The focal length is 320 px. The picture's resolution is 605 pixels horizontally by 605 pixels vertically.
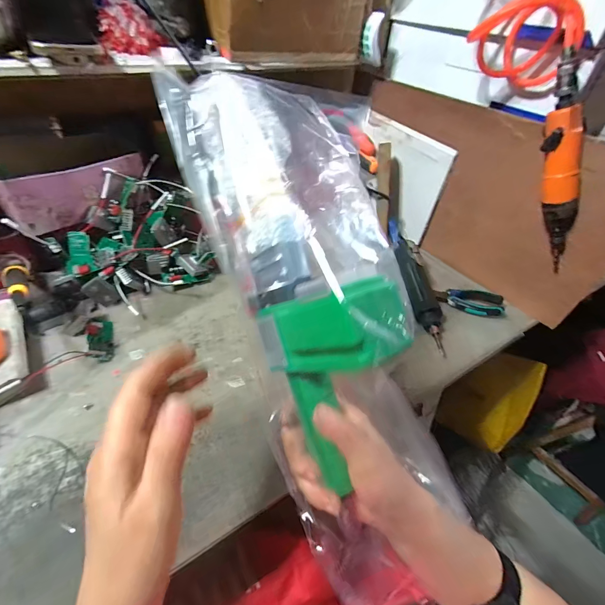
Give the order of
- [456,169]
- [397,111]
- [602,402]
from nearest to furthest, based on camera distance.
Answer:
[456,169]
[397,111]
[602,402]

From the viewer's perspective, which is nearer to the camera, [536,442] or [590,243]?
[590,243]

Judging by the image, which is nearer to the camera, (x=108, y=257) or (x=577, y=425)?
(x=108, y=257)

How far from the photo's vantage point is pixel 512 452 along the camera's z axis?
1.124 metres

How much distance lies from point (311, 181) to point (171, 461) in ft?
0.809

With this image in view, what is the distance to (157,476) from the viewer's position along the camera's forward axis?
16.4 centimetres

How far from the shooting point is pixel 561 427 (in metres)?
1.137

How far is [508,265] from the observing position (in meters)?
0.545

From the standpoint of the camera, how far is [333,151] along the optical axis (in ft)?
0.913

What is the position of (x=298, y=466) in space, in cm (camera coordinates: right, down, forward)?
(-0.3, 12.5, 24.4)

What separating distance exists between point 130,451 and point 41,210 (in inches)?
18.90

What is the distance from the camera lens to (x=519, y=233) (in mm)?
496

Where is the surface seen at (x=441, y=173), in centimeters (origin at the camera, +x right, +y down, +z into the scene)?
(24.9, -23.2, 57.6)

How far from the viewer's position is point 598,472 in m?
1.178

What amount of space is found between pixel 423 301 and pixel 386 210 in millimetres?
213

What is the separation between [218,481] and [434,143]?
61.9 cm

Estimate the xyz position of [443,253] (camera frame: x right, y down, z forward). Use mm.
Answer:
(285, -99, 650)

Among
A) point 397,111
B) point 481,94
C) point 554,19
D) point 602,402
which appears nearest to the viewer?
point 554,19

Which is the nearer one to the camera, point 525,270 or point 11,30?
point 11,30

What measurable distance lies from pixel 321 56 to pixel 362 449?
0.609m

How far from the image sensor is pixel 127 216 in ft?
1.679

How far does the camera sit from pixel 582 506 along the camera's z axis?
3.339 feet

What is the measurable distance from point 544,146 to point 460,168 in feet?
0.490
